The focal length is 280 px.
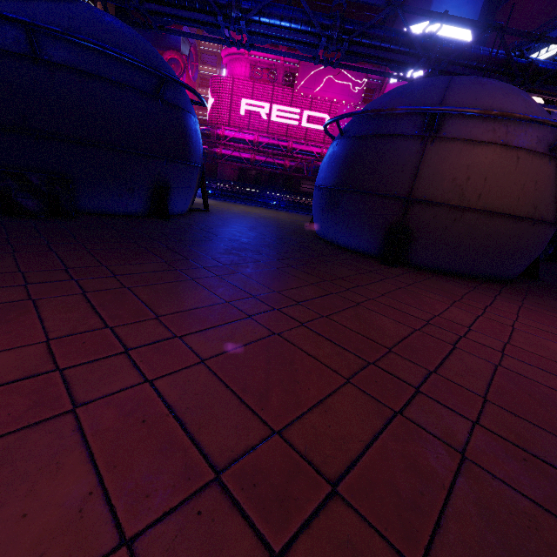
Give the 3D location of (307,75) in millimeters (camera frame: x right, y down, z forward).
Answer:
(4099, -28572, 39156)

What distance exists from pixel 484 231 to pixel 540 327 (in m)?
3.07

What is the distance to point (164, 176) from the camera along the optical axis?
818cm

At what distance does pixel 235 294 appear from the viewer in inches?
149

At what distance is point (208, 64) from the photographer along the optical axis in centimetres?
6431

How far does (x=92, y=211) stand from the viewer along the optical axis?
24.5 feet

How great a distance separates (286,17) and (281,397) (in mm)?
17417

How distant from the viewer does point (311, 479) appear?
1.52m

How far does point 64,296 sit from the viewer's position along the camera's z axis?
298 centimetres

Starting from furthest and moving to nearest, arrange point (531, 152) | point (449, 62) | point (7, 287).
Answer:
point (449, 62) > point (531, 152) > point (7, 287)

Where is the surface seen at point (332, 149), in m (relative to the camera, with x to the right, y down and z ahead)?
(1.78, -4.30, 9.27)

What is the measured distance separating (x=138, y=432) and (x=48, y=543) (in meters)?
0.55

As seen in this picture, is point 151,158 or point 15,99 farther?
point 151,158

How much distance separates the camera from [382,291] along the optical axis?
500cm

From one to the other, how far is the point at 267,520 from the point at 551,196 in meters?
9.29

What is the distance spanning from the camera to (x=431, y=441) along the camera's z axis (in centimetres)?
191

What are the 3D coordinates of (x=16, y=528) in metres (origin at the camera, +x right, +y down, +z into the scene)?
(-1.06, 1.01, 1.13)

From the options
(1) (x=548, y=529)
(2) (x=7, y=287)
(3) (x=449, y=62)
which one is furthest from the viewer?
(3) (x=449, y=62)

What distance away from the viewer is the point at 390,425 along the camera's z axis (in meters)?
1.99

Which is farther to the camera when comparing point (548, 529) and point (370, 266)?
point (370, 266)

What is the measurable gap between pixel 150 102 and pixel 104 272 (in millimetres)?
5964

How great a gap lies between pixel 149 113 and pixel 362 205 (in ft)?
20.5
